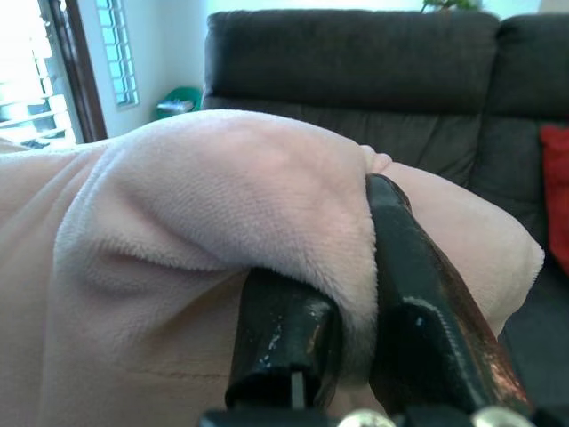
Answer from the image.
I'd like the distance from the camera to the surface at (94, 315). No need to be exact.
7 centimetres.
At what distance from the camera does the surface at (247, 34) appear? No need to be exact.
88 centimetres.
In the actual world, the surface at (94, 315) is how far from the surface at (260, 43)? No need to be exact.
90 centimetres.
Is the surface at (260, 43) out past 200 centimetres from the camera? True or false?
False.
